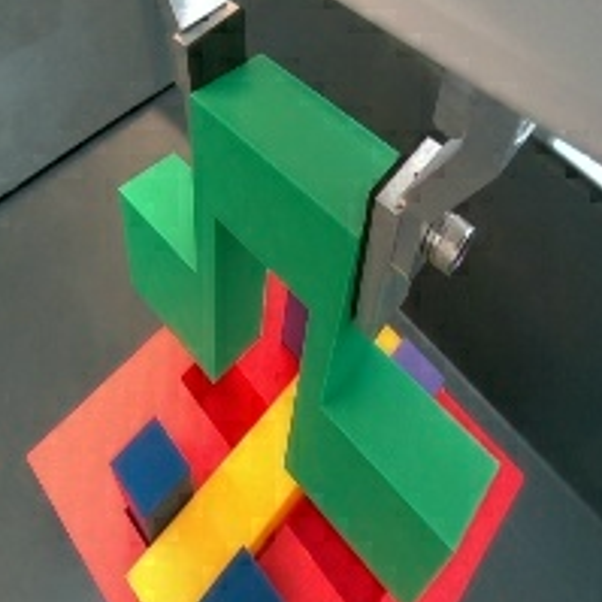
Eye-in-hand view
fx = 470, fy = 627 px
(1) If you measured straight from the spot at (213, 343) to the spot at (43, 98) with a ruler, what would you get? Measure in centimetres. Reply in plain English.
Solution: It comes to 36.8 cm.
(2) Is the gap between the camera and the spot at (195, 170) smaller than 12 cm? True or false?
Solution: False
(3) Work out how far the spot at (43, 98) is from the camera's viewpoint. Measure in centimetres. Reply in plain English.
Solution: 44.7 cm or so.
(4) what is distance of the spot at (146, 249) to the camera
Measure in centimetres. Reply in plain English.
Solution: Roughly 20.6 cm from the viewpoint.
